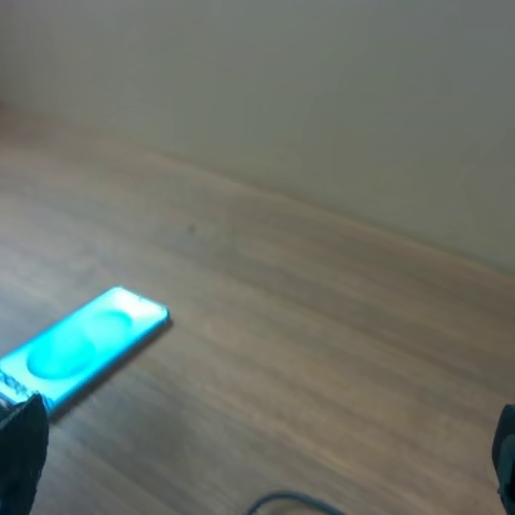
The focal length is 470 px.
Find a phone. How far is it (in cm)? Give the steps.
Position in the image: (55, 365)
Opposite edges: (1, 402), (156, 303)
Apparent size = sqrt((156 - 1)^2 + (402 - 303)^2) = 184 px
True size: about 14.5 cm
Depth = focal length * true size / apparent size = 470 * 14.5 / 184 = 37.0 cm
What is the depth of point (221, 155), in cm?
72.1
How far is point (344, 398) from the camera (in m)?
0.372
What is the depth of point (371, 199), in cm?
63.5
